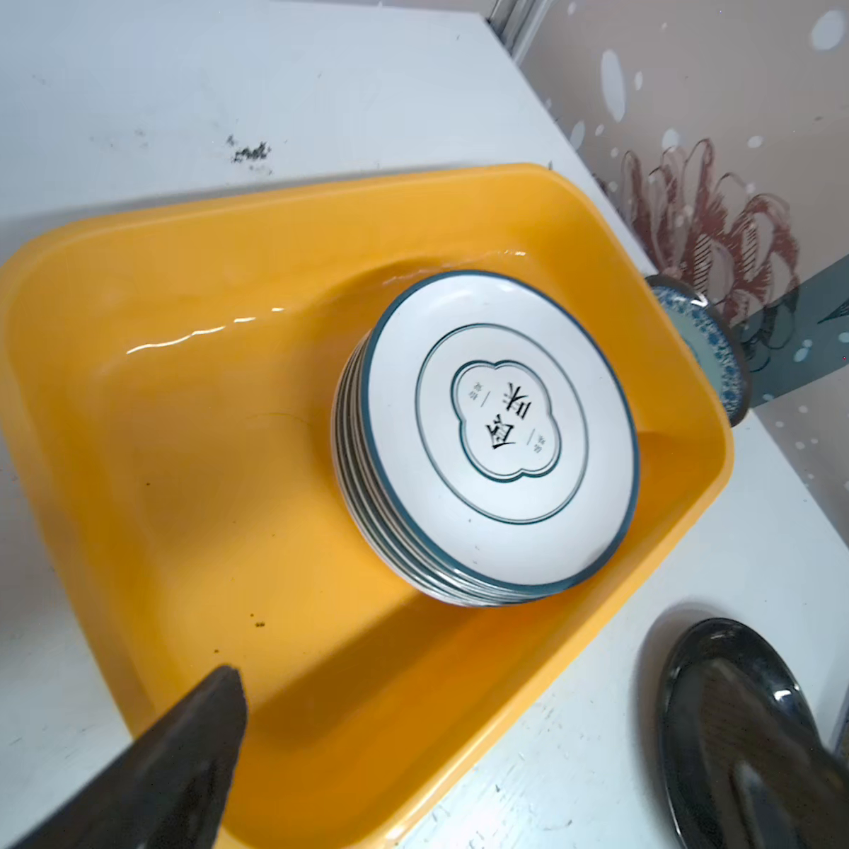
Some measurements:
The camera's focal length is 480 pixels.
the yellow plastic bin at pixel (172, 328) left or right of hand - Left.
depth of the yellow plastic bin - 9.7 inches.
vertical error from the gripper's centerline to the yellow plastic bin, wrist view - Up by 0.5 inches.
